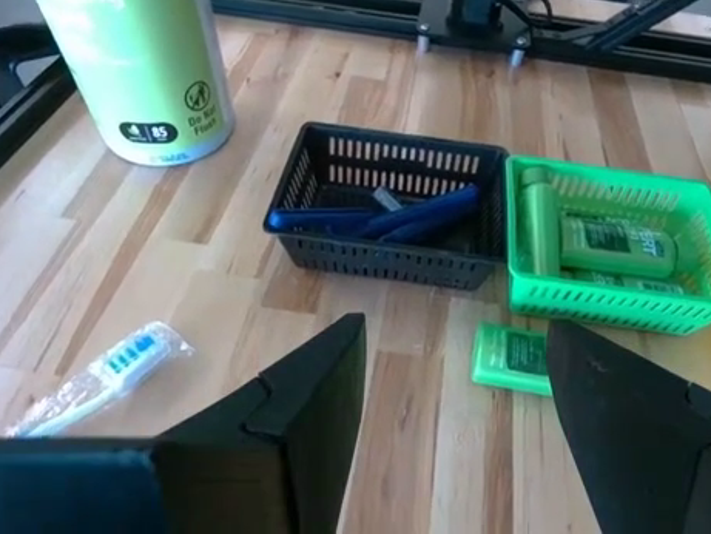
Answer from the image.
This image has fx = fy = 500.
1. To approach the small green bottle @ [623, 249] from its side facing away from the gripper, should you come in from the right or left, in the camera's view?
right
2. To put the small green bottle @ [623, 249] dead centre, is aiming the camera a bit more to the right the correct fix?
yes
3. Moving the green basket @ [668, 202] away from the photo's centre by pulling: which side is the puller on, right or left?
right
